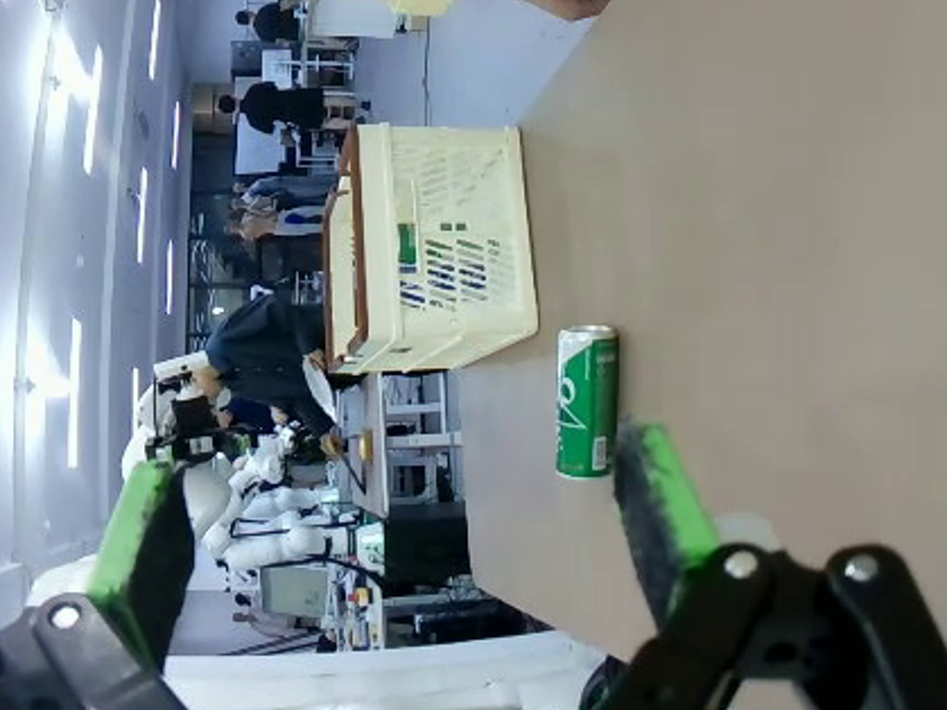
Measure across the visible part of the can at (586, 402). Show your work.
Actual size ≈ 5.1 cm
Edges: (557, 402), (618, 402)
Apparent size = 618 - 557 = 61 px
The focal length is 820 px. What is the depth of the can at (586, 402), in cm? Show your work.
Depth = focal length * actual size / apparent size = 820 * 5.1 / 61 = 68.6 cm
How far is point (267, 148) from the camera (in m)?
4.83
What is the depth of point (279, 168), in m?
4.84
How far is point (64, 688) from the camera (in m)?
0.09
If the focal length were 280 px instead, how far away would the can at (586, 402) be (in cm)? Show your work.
Depth = focal length * actual size / apparent size = 280 * 5.1 / 61 = 23.4 cm
